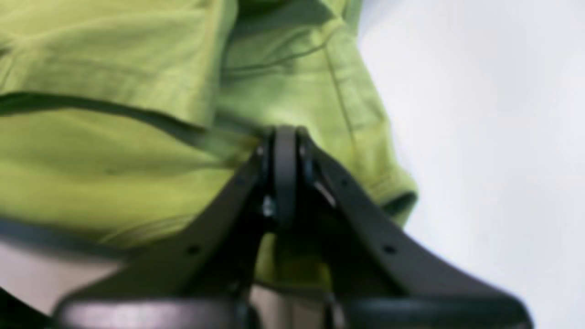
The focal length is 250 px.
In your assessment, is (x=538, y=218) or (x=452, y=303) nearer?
(x=452, y=303)

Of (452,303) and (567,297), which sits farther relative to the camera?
(567,297)

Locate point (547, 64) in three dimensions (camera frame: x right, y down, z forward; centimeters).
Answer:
(13.4, -5.3, 13.0)

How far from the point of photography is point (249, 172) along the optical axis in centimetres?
8.9

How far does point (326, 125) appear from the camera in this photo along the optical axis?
0.128 meters

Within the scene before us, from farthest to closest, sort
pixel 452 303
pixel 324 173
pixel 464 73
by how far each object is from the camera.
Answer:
pixel 464 73 → pixel 324 173 → pixel 452 303

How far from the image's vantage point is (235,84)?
5.02 inches

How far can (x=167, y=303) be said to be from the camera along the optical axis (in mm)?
38

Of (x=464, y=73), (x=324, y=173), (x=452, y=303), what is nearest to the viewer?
(x=452, y=303)

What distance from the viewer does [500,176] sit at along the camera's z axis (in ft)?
0.388

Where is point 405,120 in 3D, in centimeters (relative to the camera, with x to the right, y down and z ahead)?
(5.6, -2.2, 12.5)

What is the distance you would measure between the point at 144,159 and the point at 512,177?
0.174 metres

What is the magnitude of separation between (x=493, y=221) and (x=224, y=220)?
120 mm

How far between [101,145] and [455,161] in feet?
0.549

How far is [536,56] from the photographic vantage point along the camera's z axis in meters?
0.131

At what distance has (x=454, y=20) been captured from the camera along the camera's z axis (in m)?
0.138

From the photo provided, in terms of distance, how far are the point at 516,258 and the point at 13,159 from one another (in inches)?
9.12

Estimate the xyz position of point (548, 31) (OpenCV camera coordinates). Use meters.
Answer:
(0.140, -0.073, 0.134)

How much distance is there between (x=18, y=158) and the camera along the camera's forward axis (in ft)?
0.367

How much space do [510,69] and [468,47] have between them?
24mm

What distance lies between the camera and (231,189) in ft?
0.266

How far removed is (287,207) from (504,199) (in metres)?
0.103

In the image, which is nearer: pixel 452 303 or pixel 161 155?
pixel 452 303
